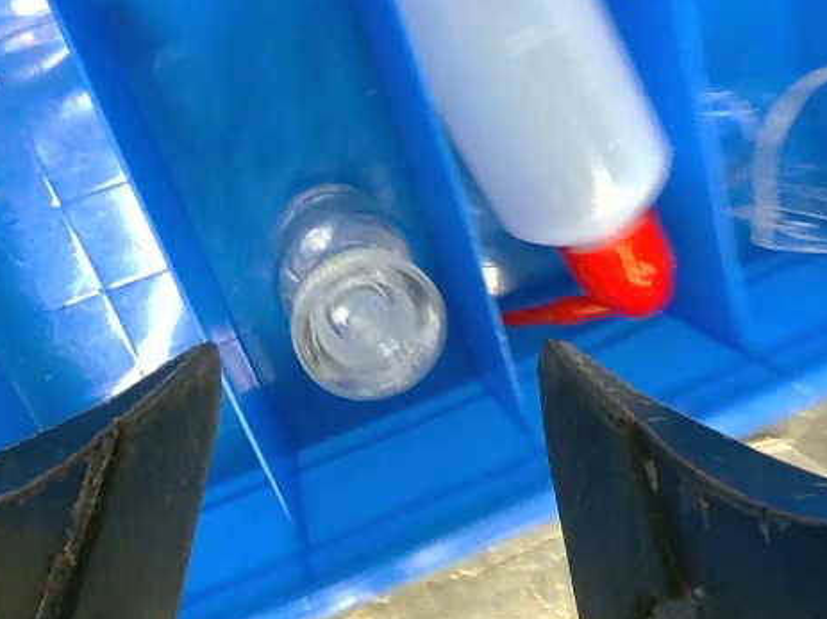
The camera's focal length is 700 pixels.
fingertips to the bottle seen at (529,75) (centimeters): 10.5
